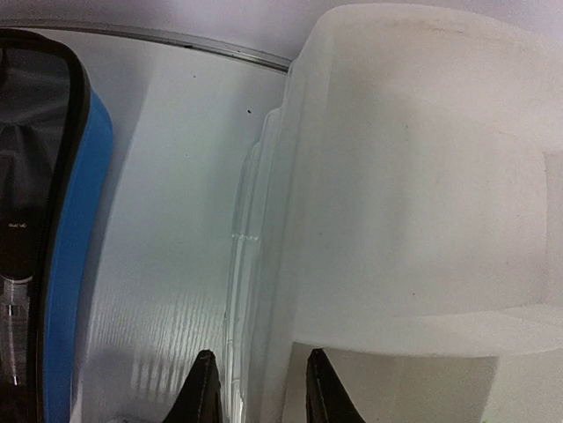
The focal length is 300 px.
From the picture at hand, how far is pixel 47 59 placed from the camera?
6.68 inches

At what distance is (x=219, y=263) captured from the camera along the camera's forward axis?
0.293 meters

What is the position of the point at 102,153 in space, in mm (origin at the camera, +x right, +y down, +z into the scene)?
(-158, -53, 243)

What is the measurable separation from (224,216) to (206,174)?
0.047 metres

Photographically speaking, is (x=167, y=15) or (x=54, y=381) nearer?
(x=54, y=381)

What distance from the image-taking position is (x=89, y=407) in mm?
247

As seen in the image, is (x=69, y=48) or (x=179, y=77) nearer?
(x=69, y=48)

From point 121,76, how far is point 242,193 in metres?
0.193

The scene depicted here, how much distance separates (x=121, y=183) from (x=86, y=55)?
170 millimetres

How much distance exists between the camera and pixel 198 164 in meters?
0.297

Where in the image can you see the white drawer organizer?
(422, 176)

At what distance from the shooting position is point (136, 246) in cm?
27.9

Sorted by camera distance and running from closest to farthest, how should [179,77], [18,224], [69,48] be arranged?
[69,48] < [18,224] < [179,77]

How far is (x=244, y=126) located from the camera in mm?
309

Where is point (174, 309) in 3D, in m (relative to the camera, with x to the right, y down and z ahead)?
(-0.101, 0.097, 0.281)

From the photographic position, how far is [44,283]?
15.7 cm

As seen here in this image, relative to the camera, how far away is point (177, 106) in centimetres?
29.6

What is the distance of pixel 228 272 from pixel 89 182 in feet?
0.517
